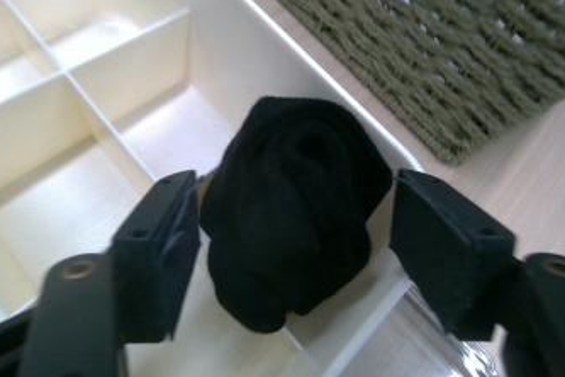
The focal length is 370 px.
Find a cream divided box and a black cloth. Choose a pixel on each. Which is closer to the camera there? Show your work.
Cream divided box: pixel (87, 75), depth ≈ 14.3 cm
Black cloth: pixel (299, 185), depth ≈ 10.9 cm
Depths: 10.9 < 14.3
Closer: black cloth
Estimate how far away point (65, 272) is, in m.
0.065
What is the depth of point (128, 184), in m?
0.170
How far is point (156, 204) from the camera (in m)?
0.081
